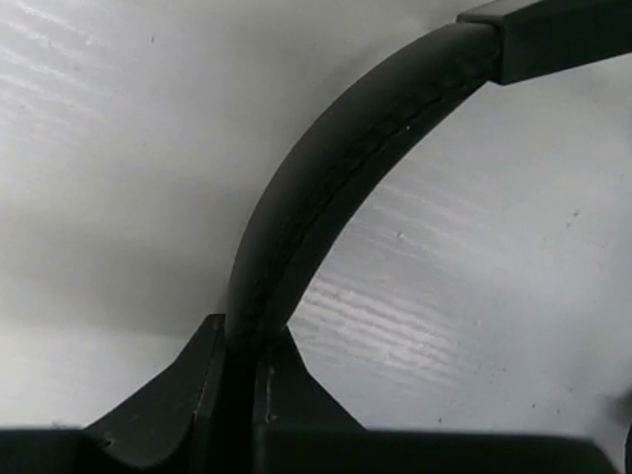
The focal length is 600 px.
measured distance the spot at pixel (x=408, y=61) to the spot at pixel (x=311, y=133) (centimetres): 2.0
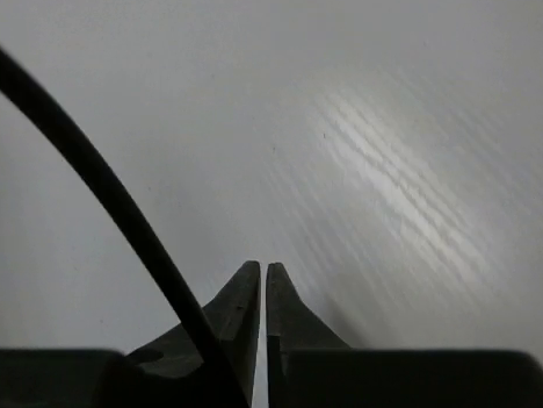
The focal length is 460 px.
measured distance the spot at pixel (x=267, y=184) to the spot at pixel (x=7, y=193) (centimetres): 17.1
